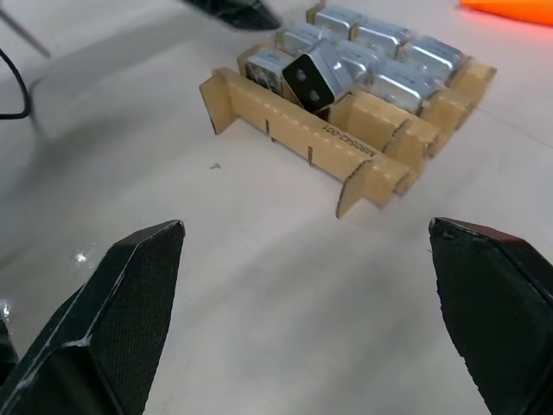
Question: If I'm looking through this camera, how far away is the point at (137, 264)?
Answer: 7.0 cm

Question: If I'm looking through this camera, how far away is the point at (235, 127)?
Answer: 30.3 cm

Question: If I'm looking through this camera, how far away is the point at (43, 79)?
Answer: 36.2 cm

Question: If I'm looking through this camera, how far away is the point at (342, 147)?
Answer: 23.4 cm

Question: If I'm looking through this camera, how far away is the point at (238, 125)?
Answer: 30.4 cm

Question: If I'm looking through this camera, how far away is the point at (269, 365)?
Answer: 19.4 cm

